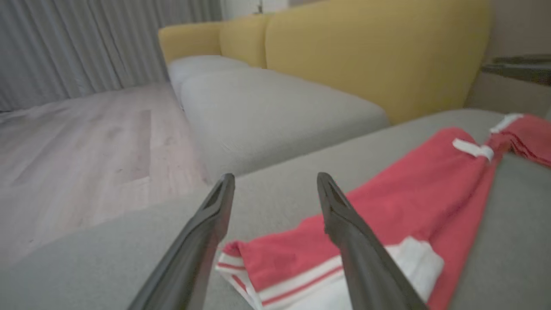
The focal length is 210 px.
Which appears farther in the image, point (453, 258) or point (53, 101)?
point (53, 101)

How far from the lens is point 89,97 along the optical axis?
2532 mm

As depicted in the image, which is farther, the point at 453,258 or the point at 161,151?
the point at 161,151

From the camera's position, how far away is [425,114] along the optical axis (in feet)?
2.156

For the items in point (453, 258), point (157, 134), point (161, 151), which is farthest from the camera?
point (157, 134)

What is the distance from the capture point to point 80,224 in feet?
2.547

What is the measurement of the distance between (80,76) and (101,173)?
2468 millimetres

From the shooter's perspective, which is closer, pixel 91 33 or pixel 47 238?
pixel 47 238

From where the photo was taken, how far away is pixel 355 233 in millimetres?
71

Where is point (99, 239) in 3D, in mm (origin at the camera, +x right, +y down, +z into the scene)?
(-233, 100, 270)

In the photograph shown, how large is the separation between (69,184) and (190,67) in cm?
110.0

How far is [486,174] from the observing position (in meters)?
0.275

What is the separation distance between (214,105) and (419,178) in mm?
670

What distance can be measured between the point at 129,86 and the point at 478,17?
354.1 centimetres

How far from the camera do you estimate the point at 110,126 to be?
1.648 meters

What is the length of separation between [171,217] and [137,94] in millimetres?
2822

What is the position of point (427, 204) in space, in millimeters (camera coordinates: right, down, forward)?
(174, 47, 236)

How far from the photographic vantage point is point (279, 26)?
47.70 inches

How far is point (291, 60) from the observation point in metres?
1.187

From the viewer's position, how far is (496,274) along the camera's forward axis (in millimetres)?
180

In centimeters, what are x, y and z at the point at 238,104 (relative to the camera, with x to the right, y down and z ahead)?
(-12.3, -19.7, 70.0)

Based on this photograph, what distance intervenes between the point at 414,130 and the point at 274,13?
1.277m

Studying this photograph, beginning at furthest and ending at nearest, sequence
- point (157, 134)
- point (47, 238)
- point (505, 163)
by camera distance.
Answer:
point (157, 134), point (47, 238), point (505, 163)
